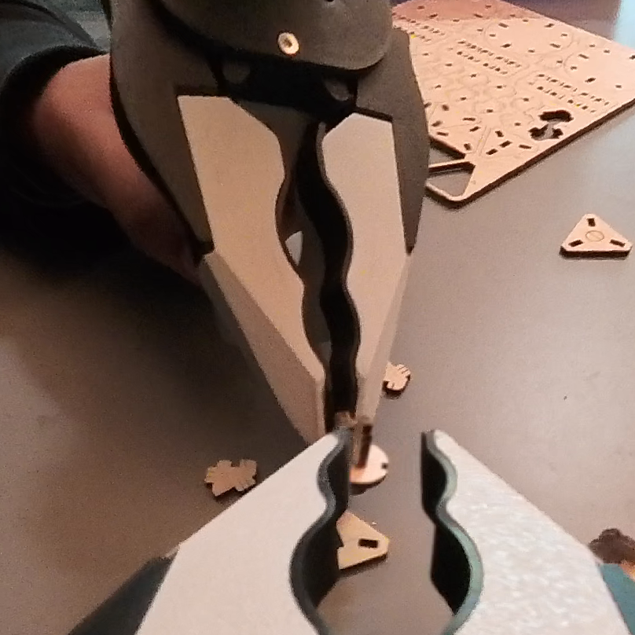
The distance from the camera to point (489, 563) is 3.3 in.
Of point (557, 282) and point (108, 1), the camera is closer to point (108, 1).
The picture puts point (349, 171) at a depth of 7.9 in.
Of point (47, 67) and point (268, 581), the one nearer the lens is point (268, 581).
